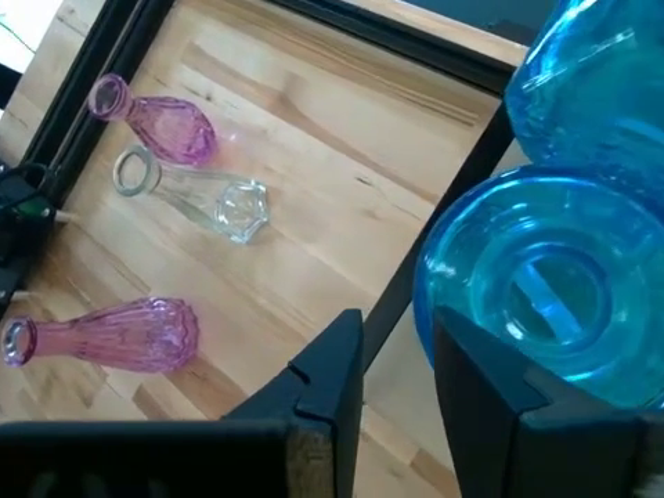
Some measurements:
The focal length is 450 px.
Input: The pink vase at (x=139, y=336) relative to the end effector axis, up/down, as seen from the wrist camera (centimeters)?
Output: 14.4 cm down.
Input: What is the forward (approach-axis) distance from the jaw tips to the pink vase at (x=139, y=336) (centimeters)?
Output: 22.7 cm.
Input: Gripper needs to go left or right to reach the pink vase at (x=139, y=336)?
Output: Left.
